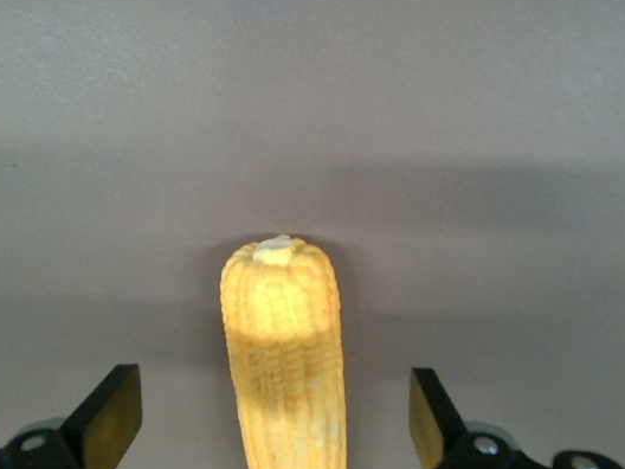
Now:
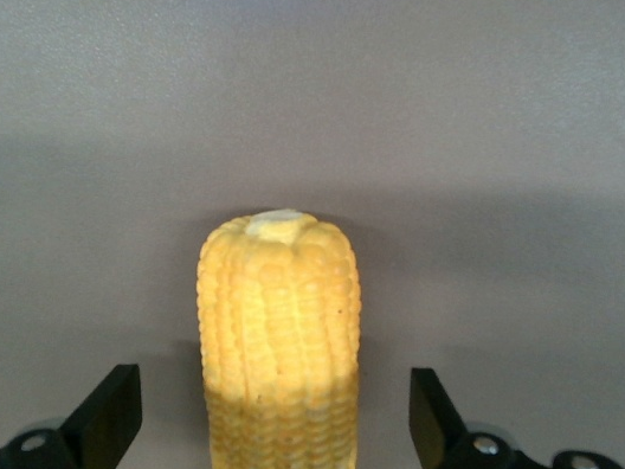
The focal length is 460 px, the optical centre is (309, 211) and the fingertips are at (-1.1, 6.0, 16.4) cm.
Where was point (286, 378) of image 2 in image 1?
[288, 360]
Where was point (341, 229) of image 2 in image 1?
[323, 249]
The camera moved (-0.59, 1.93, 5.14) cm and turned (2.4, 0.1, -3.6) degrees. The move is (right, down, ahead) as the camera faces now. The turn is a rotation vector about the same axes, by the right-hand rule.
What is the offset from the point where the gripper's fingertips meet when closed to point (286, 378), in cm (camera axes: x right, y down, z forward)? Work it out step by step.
Same point in image 1: (288, 360)
Lens distortion: small
Without the rotation = (288, 360) rotated by (-2.4, -0.1, 3.6) degrees = (277, 380)
Disparity in x = 277 - 286 = -9 px, too small to triangulate
Depth by eye: about 12.7 cm
Right of the camera = (x - centre x) * depth / focal length = (286 - 309) * 12.7 / 460 = -0.6 cm
Down from the camera = (y - centre y) * depth / focal length = (378 - 211) * 12.7 / 460 = 4.6 cm
From the fingertips = (right, down, depth) - fingertips = (-0.6, 4.6, 12.7) - (-1.1, 6.0, 16.4) = (0.5, -1.4, -3.7) cm
Between the fingers? maybe
